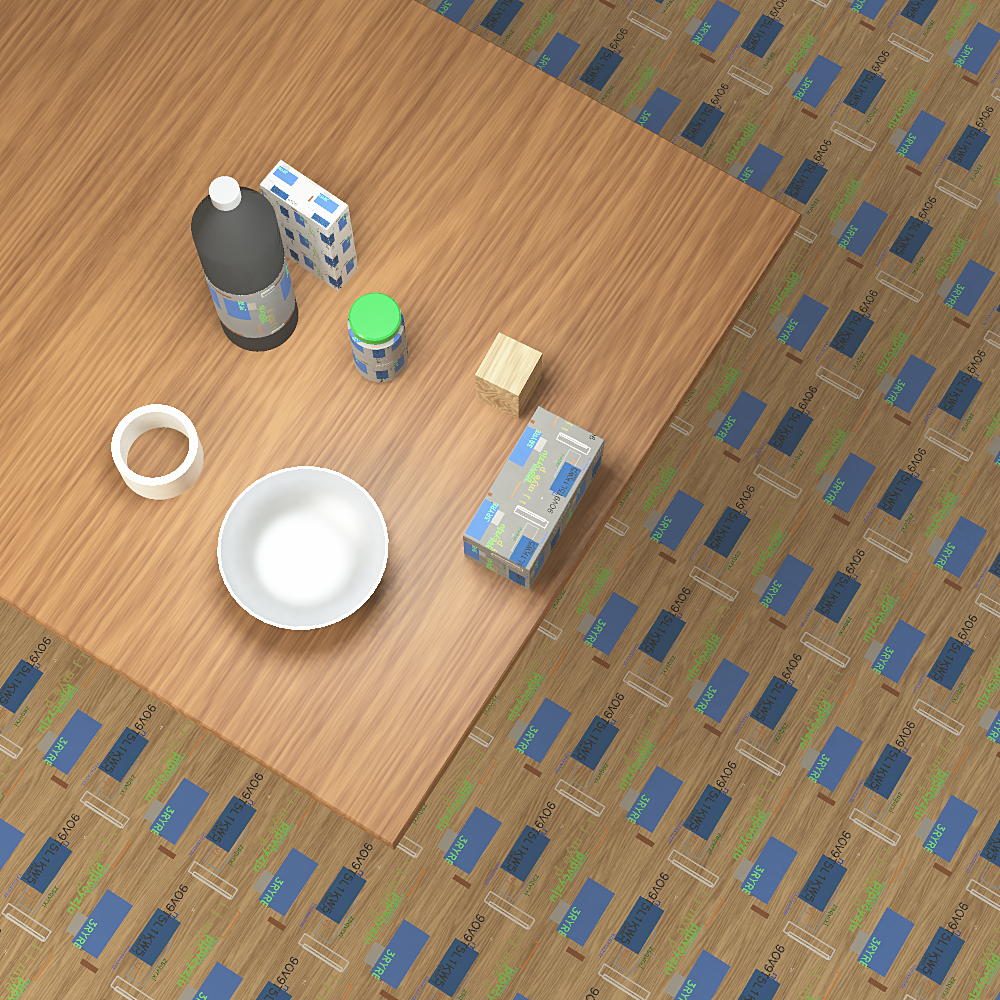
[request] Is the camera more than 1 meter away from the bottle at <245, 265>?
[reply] Yes.
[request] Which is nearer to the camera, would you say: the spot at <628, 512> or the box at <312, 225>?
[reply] box at <312, 225>
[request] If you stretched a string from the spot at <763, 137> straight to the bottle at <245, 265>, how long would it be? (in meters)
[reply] 1.28
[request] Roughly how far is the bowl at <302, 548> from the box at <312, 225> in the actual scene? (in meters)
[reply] 0.35
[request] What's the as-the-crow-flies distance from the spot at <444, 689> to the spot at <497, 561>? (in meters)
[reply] 0.15
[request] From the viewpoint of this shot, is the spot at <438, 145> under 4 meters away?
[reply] Yes.
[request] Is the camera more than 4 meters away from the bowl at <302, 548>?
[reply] No.
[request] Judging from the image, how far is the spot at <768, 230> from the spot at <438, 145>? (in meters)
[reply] 0.39
